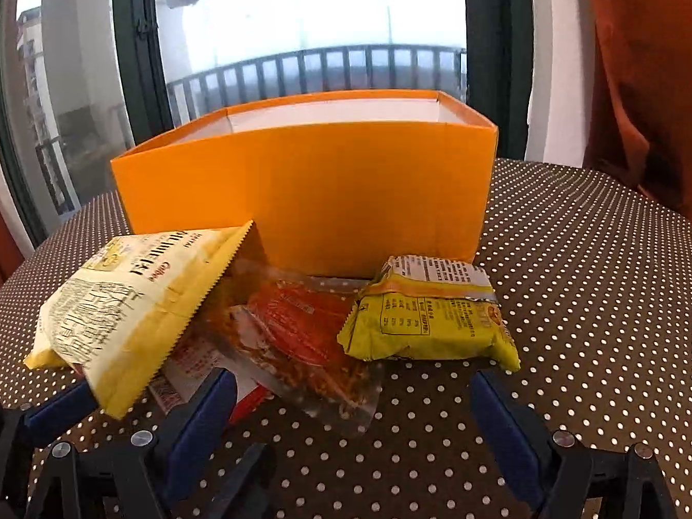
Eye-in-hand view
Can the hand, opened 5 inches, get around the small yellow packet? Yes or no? Yes
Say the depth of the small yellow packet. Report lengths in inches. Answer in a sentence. The distance between the lens and the small yellow packet is 6.4 inches.
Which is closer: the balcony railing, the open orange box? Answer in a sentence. Checking the balcony railing against the open orange box, the one with less depth is the open orange box.
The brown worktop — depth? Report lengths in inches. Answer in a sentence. The z-distance from the camera to the brown worktop is 8.2 inches.
